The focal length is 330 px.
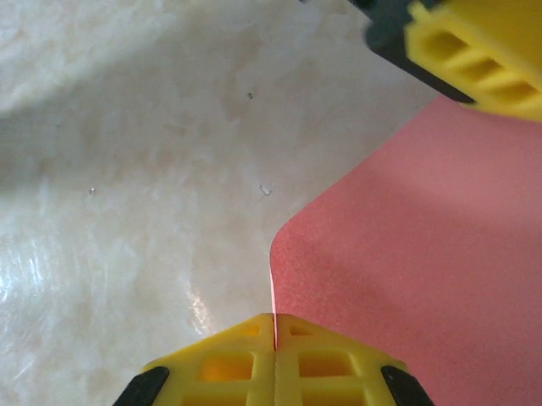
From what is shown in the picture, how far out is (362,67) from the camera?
16.2 cm

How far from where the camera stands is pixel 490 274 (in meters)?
0.112

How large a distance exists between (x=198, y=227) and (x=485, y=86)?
125 mm

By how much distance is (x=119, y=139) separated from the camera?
0.199m

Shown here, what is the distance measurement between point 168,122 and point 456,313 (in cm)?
16.8

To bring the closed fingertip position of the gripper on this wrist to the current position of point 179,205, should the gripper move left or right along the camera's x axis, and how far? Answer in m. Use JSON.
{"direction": "left", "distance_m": 0.047}

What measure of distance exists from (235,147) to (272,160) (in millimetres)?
22

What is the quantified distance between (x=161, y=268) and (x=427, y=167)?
0.127m

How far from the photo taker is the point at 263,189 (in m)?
0.157

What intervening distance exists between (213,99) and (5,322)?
167mm

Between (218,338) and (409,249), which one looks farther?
(409,249)

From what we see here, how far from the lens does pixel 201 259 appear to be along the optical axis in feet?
0.509

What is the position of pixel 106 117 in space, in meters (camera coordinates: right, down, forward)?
(-0.105, -0.057, 0.210)

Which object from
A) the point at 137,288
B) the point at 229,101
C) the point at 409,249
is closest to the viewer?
the point at 409,249

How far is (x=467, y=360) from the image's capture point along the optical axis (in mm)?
107

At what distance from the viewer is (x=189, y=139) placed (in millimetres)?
182

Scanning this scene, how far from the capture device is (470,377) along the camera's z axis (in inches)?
4.16

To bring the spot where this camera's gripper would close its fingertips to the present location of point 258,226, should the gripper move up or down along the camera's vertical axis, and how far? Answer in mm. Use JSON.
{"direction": "up", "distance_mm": 26}

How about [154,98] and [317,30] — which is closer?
[317,30]

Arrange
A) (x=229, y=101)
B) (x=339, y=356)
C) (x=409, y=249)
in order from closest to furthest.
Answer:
(x=339, y=356) → (x=409, y=249) → (x=229, y=101)

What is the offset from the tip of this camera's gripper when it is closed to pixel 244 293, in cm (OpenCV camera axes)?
(-1.2, 0.2, 5.0)

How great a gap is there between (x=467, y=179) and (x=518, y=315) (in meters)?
0.049

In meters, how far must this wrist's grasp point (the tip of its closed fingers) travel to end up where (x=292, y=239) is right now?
0.055

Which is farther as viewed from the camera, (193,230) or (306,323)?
(193,230)

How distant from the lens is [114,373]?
0.149m

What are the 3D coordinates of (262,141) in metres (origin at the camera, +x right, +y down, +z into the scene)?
(-0.005, -0.032, 0.166)

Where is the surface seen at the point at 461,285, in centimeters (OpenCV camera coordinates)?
(6.6, 2.7, 11.4)
